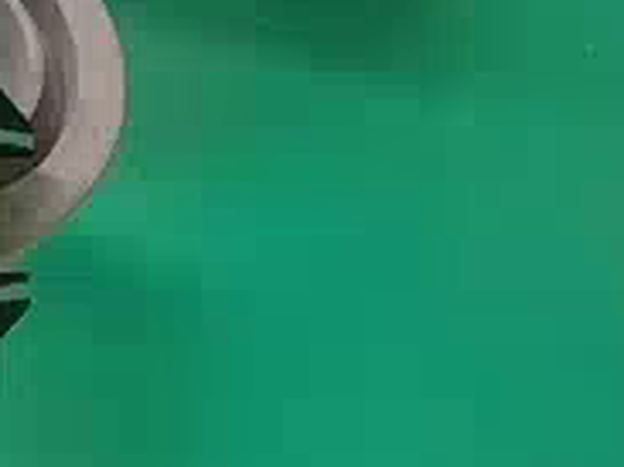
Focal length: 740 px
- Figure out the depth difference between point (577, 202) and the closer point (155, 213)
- 0.099 m, approximately.
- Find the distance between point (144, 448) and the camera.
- Roughly 0.330 m.
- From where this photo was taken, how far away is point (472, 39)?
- It's 0.430 m away.
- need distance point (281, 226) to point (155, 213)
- Roughly 0.063 m in a straight line.
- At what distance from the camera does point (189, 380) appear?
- I'd estimate 0.341 m.
